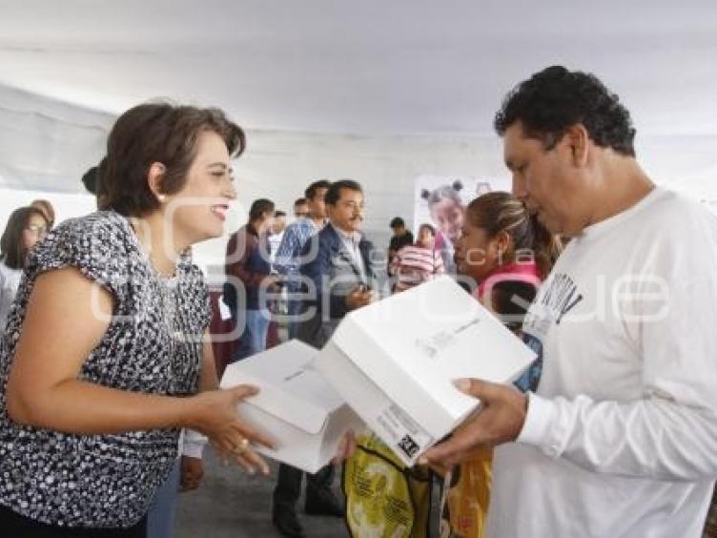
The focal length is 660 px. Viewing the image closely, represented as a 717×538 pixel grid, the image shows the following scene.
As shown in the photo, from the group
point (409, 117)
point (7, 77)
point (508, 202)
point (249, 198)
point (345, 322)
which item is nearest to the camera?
point (345, 322)

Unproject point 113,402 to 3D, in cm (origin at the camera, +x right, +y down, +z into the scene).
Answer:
(-39, 21, 105)

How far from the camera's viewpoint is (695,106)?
15.8ft

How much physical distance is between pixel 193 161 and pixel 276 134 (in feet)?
19.8

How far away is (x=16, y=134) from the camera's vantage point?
5332 mm

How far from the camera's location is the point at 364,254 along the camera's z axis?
3807 millimetres

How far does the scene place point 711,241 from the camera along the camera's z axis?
904mm

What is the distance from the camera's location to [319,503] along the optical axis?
3149 mm

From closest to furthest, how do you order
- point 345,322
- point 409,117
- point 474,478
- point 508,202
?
point 345,322, point 474,478, point 508,202, point 409,117

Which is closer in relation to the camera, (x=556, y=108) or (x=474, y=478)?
(x=556, y=108)

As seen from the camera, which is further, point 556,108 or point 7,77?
point 7,77

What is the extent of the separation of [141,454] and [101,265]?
380mm

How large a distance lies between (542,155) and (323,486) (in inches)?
97.1

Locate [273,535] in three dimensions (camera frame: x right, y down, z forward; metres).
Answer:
(-0.38, 1.18, 2.92)

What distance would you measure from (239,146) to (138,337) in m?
0.50

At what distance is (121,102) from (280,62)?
7.81 feet

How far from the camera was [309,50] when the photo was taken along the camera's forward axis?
3.62 m

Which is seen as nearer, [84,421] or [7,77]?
[84,421]

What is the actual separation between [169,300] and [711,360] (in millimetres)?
918

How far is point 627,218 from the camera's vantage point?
1.02m

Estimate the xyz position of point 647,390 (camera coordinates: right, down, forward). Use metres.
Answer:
(0.39, 0.17, 0.90)

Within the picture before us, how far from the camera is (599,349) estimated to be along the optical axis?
0.98 meters

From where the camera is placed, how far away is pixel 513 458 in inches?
44.4
